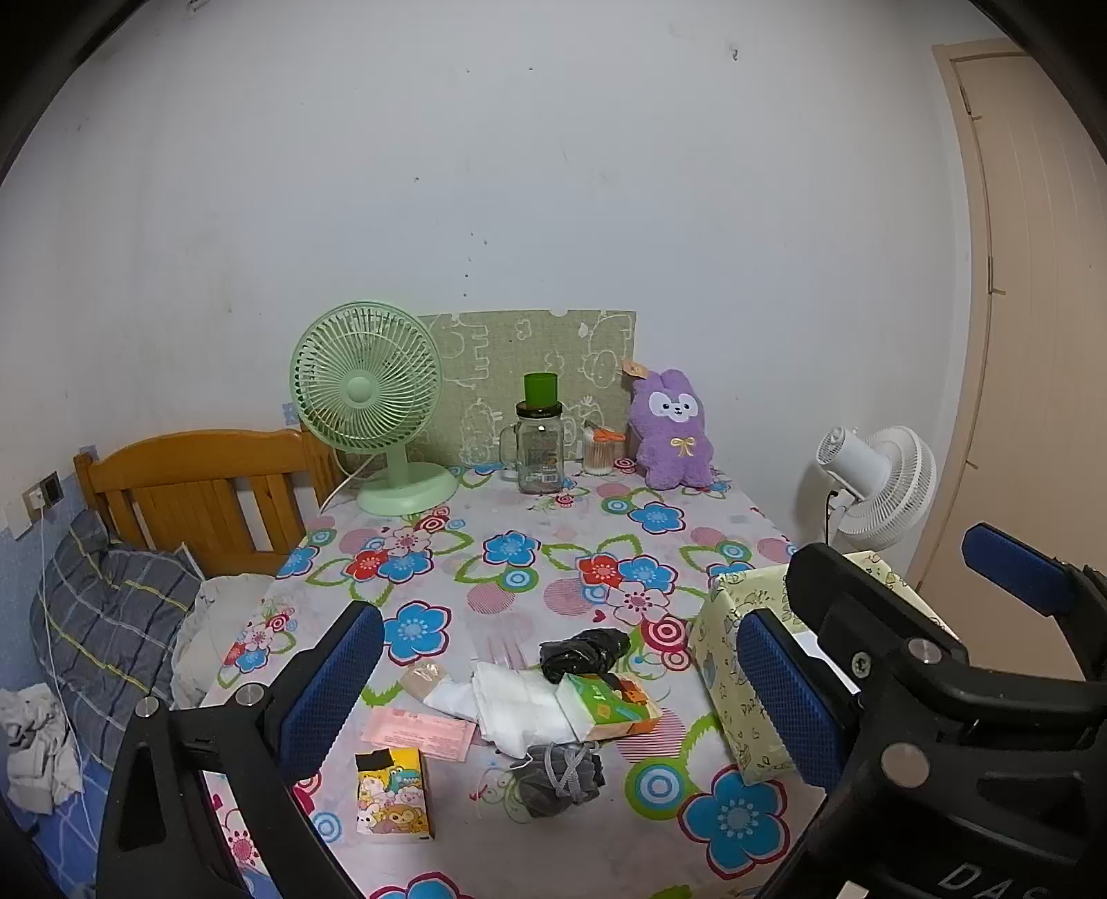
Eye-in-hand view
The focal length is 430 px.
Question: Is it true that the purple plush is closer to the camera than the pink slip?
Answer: No.

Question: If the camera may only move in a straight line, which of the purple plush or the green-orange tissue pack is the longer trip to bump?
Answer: The purple plush.

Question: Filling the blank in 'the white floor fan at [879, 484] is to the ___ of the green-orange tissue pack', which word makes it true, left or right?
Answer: Right.

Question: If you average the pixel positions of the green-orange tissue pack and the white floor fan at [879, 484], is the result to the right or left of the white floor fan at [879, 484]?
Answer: Left.

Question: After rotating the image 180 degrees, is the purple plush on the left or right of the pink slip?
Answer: Left.

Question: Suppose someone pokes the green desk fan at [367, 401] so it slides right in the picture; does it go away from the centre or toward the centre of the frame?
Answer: Toward the centre.

